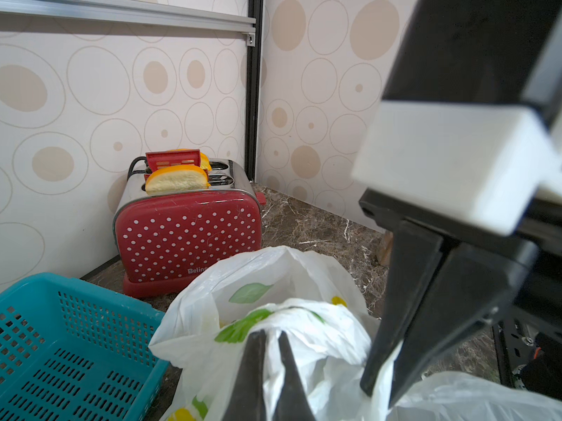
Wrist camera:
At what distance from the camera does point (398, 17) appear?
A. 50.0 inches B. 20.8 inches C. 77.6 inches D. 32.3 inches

B. 20.8 inches

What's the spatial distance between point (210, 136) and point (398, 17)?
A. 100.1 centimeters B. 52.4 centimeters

B. 52.4 centimeters

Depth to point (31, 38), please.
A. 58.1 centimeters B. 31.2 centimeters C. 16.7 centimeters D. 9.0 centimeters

B. 31.2 centimeters

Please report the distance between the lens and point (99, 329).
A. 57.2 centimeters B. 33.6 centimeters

B. 33.6 centimeters

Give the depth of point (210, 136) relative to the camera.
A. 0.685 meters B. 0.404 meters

A. 0.685 meters

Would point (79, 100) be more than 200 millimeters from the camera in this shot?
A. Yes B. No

A. Yes

